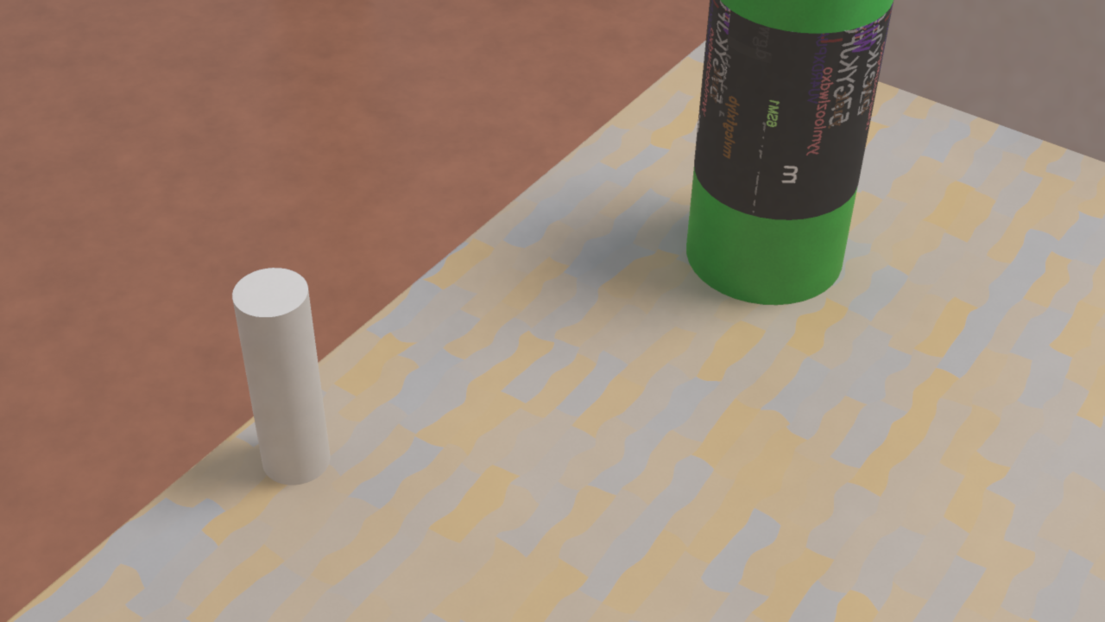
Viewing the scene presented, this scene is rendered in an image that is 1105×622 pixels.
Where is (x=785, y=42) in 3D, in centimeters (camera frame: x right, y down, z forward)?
(7.4, -8.5, 46.1)

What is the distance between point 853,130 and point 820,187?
2.3 cm

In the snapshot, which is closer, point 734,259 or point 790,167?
point 790,167

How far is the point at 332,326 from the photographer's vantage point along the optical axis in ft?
5.94

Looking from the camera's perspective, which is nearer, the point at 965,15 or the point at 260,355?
the point at 260,355

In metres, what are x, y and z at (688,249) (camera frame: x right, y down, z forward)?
(0.052, -0.023, 0.550)

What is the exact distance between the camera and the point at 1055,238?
56.5cm

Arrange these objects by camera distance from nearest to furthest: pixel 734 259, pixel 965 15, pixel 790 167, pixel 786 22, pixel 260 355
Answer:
pixel 260 355
pixel 786 22
pixel 790 167
pixel 734 259
pixel 965 15

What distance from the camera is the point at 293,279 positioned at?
43.0 centimetres

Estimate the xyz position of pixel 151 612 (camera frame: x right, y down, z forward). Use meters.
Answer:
(-0.119, 0.089, 0.428)

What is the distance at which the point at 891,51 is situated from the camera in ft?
2.52

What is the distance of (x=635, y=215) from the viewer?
1.879ft

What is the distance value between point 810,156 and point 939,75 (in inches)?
11.89

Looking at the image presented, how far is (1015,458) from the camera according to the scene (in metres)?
0.48

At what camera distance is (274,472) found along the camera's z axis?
1.523 feet

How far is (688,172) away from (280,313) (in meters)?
0.23

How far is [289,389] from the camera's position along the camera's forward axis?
0.44 meters

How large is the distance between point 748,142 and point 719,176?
2.2 centimetres

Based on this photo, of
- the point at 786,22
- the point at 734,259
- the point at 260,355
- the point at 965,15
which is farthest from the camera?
the point at 965,15

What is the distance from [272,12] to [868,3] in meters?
2.04

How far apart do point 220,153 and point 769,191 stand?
1685 mm

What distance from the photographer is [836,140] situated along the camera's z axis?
0.49 metres
